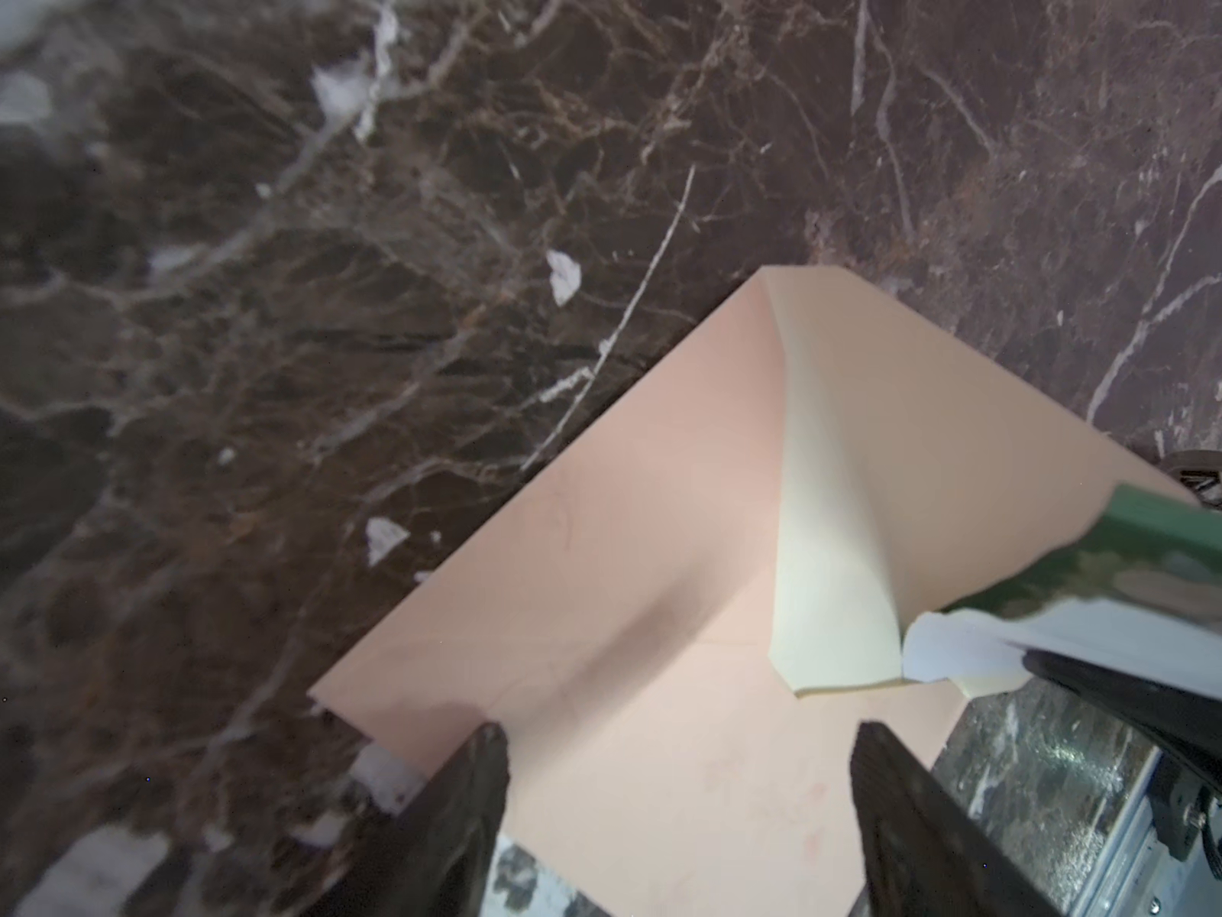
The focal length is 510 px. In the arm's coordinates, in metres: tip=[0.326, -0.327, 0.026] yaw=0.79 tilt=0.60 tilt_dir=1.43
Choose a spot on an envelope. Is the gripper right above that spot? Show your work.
Envelope: pixel (800, 431)
Going straight down, the gripper lands at: (629, 700)
Error right in the picture ≈ 0.045 m
Error up in the picture ≈ 0.053 m
Picture right, in the arm's axes = (cos(yaw), sin(yaw)) = (cos(0.79), sin(0.79)) = (0.704, 0.710)
Picture up, in the arm's axes = (-sin(yaw), cos(yaw)) = (-0.710, 0.704)
Move = error right * picture right + error up * picture up = 0.045 * (0.704, 0.710) + 0.053 * (-0.710, 0.704) = (-0.006, 0.069) m
Target = tip + move = (0.326, -0.327) + (-0.006, 0.069) = (0.320, -0.258) m
Distance to move = sqrt((-0.006)^2 + 0.069^2) = 0.069 m
Lined up (within 0.02 m)? 0.069 >= 0.02, so no
